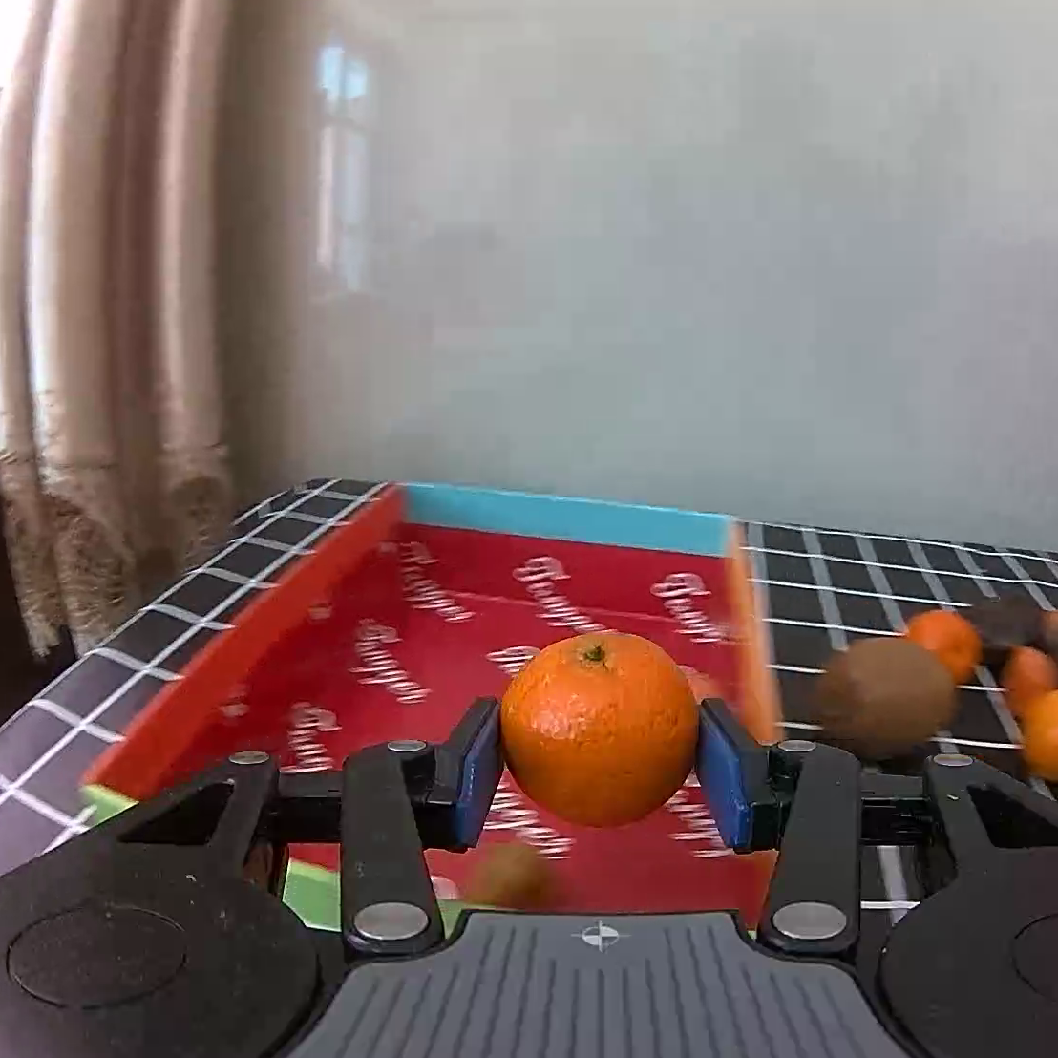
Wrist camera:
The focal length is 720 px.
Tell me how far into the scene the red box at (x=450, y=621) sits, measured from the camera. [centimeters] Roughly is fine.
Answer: 33 cm
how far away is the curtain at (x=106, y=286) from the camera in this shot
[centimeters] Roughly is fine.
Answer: 41 cm
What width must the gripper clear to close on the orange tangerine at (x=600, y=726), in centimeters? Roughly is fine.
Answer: 4 cm
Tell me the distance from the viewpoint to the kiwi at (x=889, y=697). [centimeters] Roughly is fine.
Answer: 24 cm
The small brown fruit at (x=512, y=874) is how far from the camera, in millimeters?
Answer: 177 mm
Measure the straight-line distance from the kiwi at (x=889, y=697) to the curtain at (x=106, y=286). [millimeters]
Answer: 560 mm
